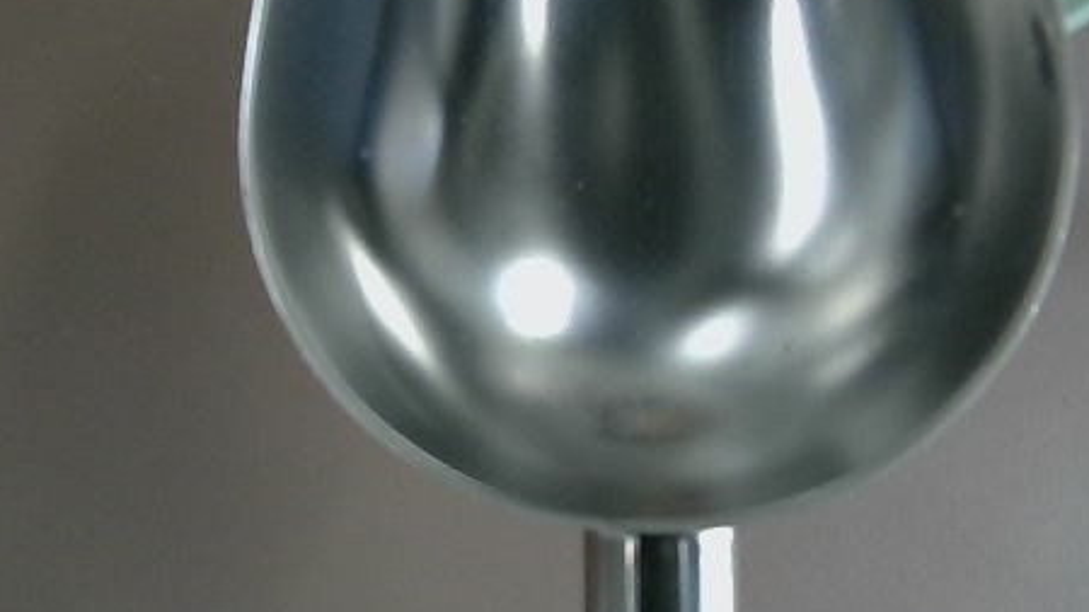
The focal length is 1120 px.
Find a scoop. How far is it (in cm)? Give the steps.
Location: (659, 110)
Opposite edges: (315, 370), (986, 370)
Size in the image = 986 - 315 = 671 px
Real size ~ 7.6 cm
Depth = focal length * real size / size in the image = 1120 * 7.6 / 671 = 12.7 cm
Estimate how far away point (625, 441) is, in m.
0.12
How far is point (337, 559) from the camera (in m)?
0.35
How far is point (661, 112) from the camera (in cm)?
12.5
